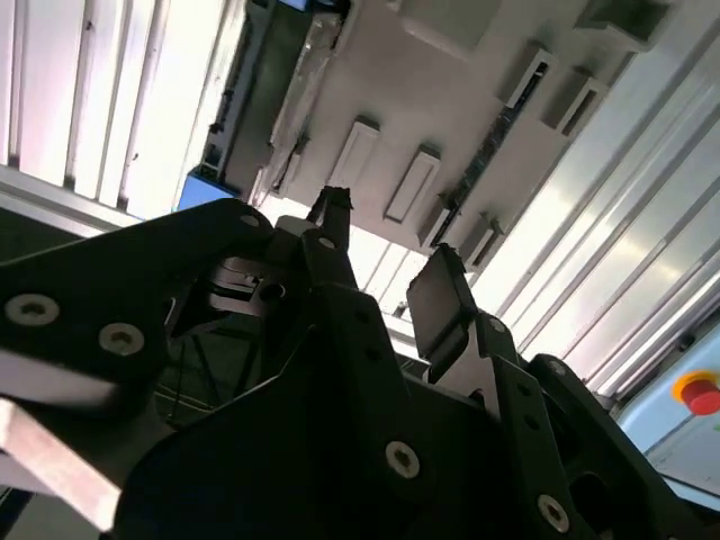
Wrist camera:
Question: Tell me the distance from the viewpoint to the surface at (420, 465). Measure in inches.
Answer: 2.5 inches.

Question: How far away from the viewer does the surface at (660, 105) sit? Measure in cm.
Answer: 29.6 centimeters.

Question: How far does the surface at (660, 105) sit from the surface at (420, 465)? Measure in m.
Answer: 0.334 meters.

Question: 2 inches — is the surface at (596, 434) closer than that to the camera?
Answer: No.

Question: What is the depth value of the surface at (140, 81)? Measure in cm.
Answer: 29.7 centimeters.

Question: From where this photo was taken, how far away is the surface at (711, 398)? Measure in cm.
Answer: 36.1 centimeters.

